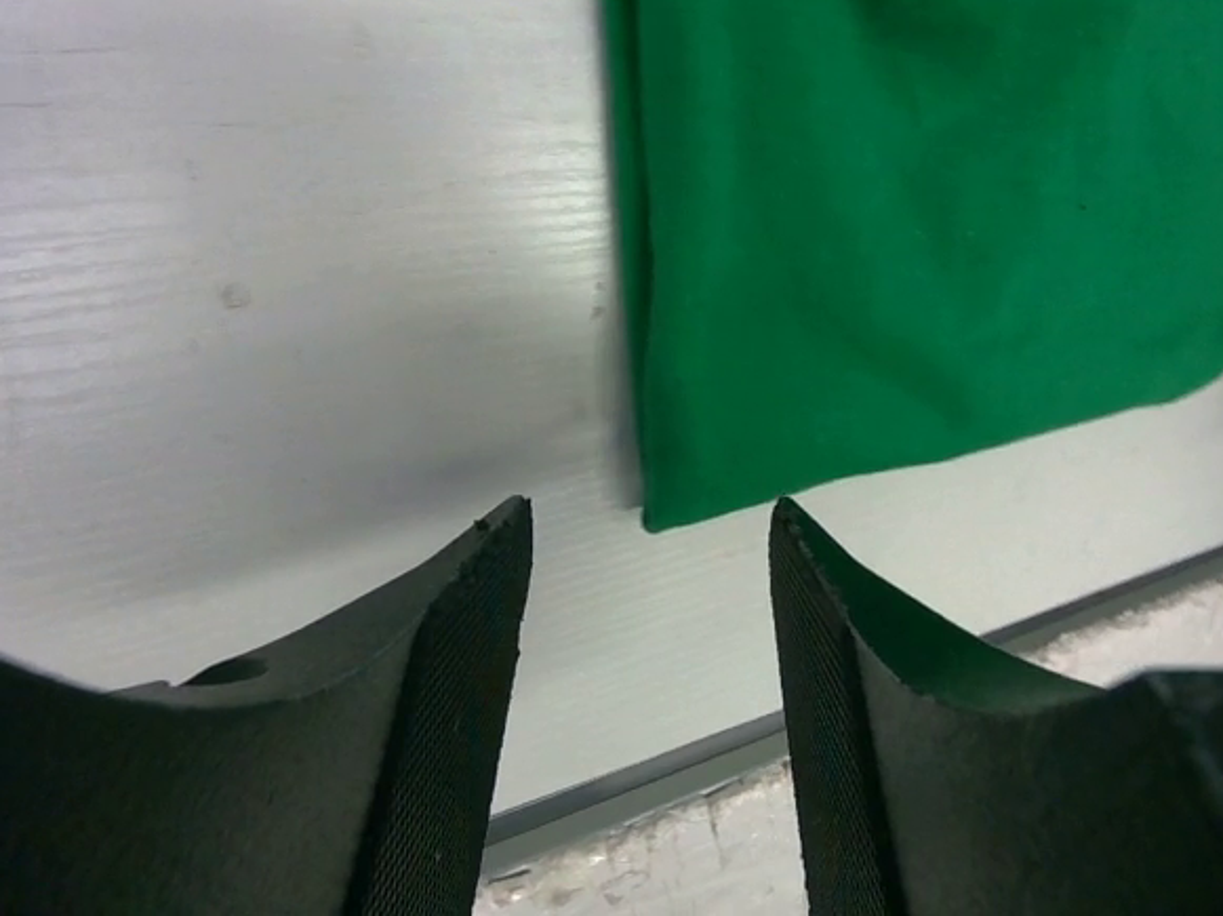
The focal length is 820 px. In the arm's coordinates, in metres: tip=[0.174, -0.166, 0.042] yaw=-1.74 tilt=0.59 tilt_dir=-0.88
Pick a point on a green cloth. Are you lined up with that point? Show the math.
Green cloth: pixel (965, 167)
Going straight down, the gripper lands at: (579, 467)
Offset right in the image ~ 0.089 m
Offset up in the image ~ 0.062 m
Image right, in the arm's axes = (cos(yaw), sin(yaw)) = (cos(-1.74), sin(-1.74)) = (-0.168, -0.986)
Image up, in the arm's axes = (-sin(yaw), cos(yaw)) = (0.986, -0.168)
Move = offset right * image right + offset up * image up = 0.089 * (-0.168, -0.986) + 0.062 * (0.986, -0.168) = (0.046, -0.098) m
Goal = tip + move = (0.174, -0.166) + (0.046, -0.098) = (0.220, -0.264) m
Length of the move = sqrt(0.046**2 + (-0.098)**2) = 0.108 m
Lined up (within 0.02 m)? 0.108 >= 0.02, so no
